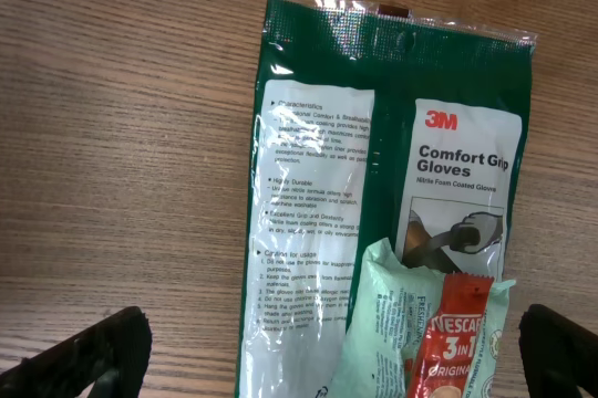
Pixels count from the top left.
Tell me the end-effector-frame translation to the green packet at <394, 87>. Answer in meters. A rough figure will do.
0.03 meters right; 0.05 meters up; 0.11 meters forward
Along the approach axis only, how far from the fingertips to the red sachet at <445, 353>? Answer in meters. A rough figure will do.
0.02 meters
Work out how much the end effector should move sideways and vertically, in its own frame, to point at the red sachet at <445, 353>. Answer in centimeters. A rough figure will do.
4 centimeters right; 4 centimeters down
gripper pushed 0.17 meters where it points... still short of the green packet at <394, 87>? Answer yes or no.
No
